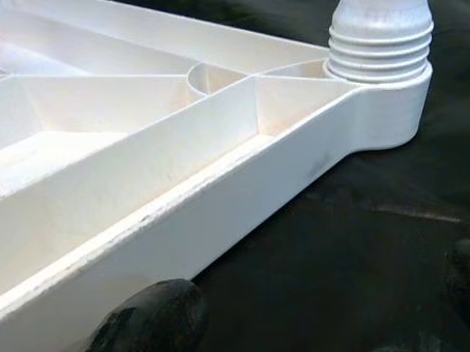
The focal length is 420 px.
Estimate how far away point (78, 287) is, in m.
0.103
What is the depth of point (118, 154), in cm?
14.6
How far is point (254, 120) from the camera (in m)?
0.202
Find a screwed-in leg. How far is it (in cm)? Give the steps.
Position in the image: (378, 30)
Opposite edges: (329, 33), (431, 33)
Apparent span = 431 - 329 = 102 px
Actual span ~ 4.6 cm
Depth = focal length * actual span / apparent span = 420 * 4.6 / 102 = 18.9 cm
